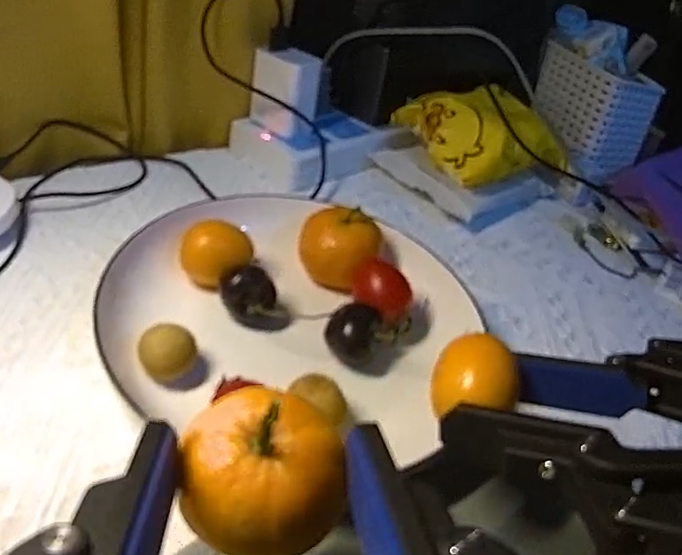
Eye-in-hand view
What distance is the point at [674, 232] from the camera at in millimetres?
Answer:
388 mm
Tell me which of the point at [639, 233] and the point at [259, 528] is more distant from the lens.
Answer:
The point at [639, 233]
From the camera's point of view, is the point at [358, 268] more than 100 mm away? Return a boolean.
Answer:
True
